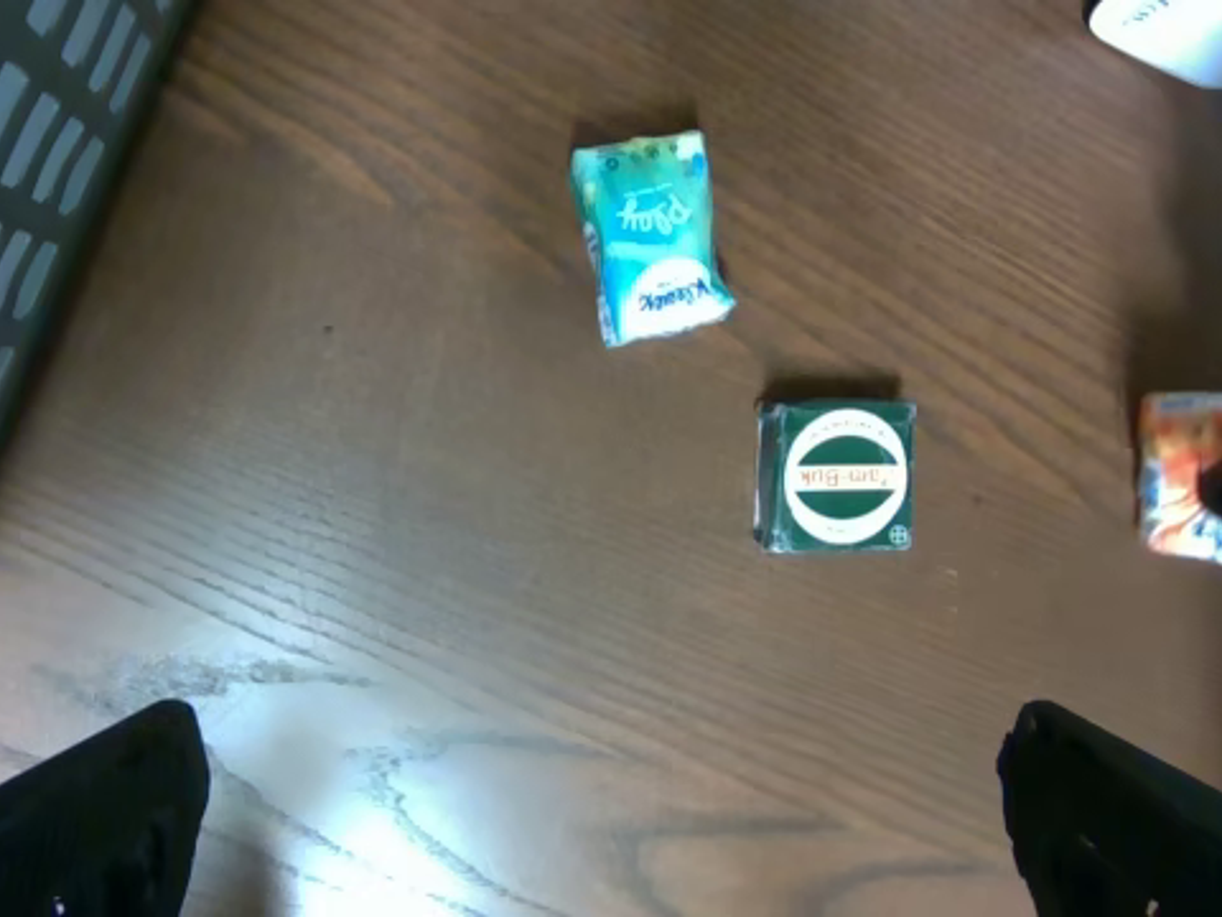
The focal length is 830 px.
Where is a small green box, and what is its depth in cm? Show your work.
Pixel: (836, 444)
Edges: (757, 476), (910, 476)
Size in the image = 910 - 757 = 153 px
Physical size ≈ 6.6 cm
Distance = focal length × physical size / size in the image = 830 × 6.6 / 153 = 35.8 cm
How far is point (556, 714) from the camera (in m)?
0.355
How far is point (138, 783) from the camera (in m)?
0.085
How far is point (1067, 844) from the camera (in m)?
0.079
